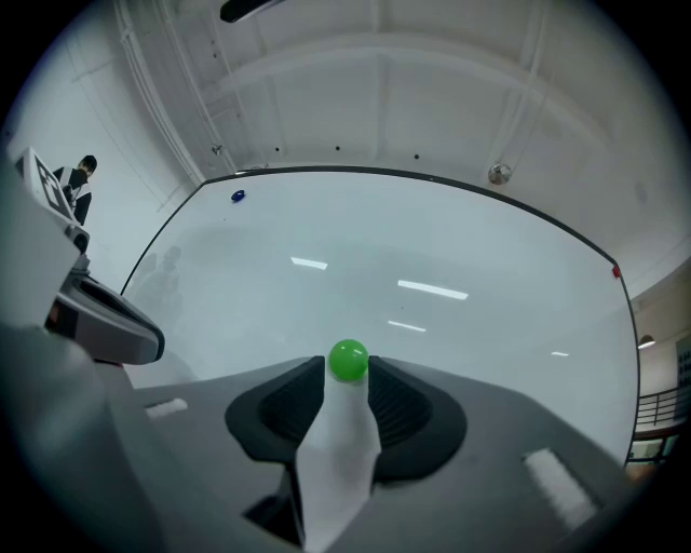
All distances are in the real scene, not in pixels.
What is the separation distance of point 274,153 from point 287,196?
3006mm

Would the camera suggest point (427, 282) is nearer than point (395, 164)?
Yes

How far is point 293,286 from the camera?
0.567 ft

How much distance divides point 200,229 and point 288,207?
0.614 ft

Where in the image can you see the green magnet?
(349, 360)

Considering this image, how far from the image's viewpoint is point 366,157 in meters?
2.014

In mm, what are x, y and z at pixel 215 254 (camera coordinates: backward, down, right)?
(-208, -30, -198)

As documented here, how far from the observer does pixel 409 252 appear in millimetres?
189

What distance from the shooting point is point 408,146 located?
171.0 centimetres

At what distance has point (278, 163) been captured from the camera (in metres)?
2.474

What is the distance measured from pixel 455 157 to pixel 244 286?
254.3 centimetres

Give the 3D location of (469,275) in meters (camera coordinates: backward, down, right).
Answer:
(-0.165, 0.002, 0.143)

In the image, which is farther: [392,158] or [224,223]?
[392,158]

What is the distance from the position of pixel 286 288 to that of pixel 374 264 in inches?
3.96

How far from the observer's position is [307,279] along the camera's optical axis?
0.177 metres

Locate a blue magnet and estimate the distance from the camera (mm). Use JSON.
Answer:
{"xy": [238, 197], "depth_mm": 277}

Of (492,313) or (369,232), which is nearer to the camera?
(492,313)

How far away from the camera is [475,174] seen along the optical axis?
162.5cm

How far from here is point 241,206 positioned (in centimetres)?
26.7

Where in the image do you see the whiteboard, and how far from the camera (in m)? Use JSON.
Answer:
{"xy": [432, 250], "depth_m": 0.189}
